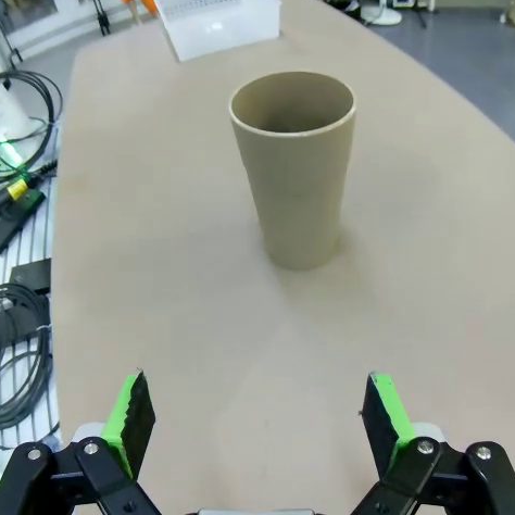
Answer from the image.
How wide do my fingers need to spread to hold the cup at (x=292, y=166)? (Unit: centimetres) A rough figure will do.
About 8 centimetres, judging by the image.
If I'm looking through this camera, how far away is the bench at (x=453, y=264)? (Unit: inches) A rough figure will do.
About 13 inches.
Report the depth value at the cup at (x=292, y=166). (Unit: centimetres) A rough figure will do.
Maybe 25 centimetres.
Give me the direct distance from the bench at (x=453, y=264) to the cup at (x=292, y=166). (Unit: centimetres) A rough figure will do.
20 centimetres
